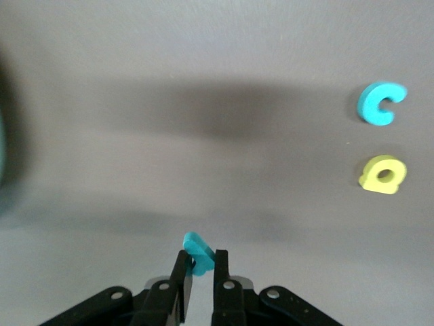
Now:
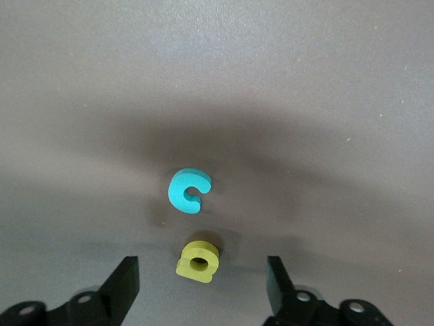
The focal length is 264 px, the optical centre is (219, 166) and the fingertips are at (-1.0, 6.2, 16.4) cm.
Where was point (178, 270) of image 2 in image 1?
[365, 185]
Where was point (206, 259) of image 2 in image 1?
[393, 170]
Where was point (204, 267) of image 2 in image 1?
[391, 178]
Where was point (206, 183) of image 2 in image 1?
[401, 91]
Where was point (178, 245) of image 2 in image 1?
[361, 162]
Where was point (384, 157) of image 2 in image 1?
out of view
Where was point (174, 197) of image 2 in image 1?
[368, 111]
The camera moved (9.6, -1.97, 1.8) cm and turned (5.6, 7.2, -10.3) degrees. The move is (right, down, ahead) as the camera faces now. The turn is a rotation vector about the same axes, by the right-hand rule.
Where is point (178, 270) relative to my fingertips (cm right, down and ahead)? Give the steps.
Same point in image 1: (365, 185)
Lens distortion: small
Without the rotation = (365, 185) rotated by (-5.6, -7.2, 10.3) degrees = (319, 231)
Shift in x = 319 − 178 = 141 px
Pixels from centre = 319 − 219 = 100 px
Depth = (focal length × move right − pixels from centre × move ahead) / shift = (264 × 9.6 − 100 × 1.8) / 141 = (2534.4 − 180) / 141 = 2354.4 / 141 = 16.7 cm
Right of the camera = (x − centre x) × depth / focal length = (178 − 219) × 16.7 / 264 = -2.6 cm
Down from the camera = (y − centre y) × depth / focal length = (270 − 166) × 16.7 / 264 = 6.6 cm
From the fingertips = (right, down, depth) − fingertips = (-2.6, 6.6, 16.7) − (-1.0, 6.2, 16.4) = (-1.6, 0.4, 0.3) cm
Between the fingers? yes
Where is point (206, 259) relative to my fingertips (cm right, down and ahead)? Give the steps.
Same point in image 1: (393, 170)
Lens distortion: small
Without the rotation = (393, 170) rotated by (-5.6, -7.2, 10.3) degrees = (345, 221)
Shift in x = 345 − 206 = 139 px
Pixels from centre = 345 − 219 = 126 px
Depth = (focal length × move right − pixels from centre × move ahead) / shift = (264 × 9.6 − 126 × 1.8) / 139 = (2534.4 − 226.8) / 139 = 2307.6 / 139 = 16.6 cm
Right of the camera = (x − centre x) × depth / focal length = (206 − 219) × 16.6 / 264 = -0.8 cm
Down from the camera = (y − centre y) × depth / focal length = (259 − 166) × 16.6 / 264 = 5.8 cm
From the fingertips = (right, down, depth) − fingertips = (-0.8, 5.8, 16.6) − (-1.0, 6.2, 16.4) = (0.2, -0.4, 0.2) cm
Between the fingers? yes
